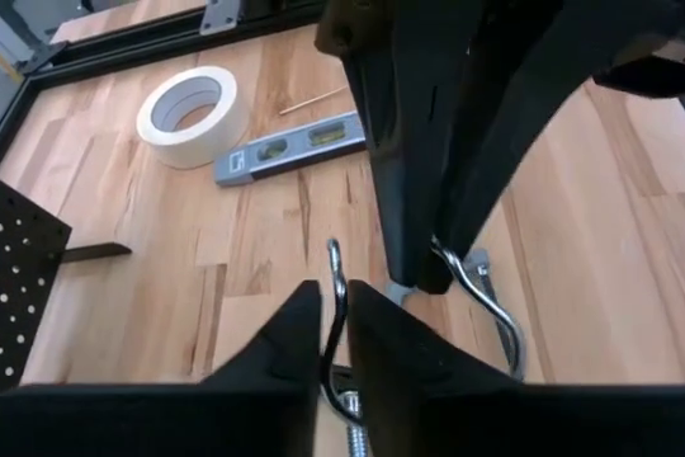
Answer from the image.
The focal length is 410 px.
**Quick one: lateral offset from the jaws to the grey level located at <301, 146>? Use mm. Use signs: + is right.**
-10

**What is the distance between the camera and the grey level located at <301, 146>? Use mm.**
381

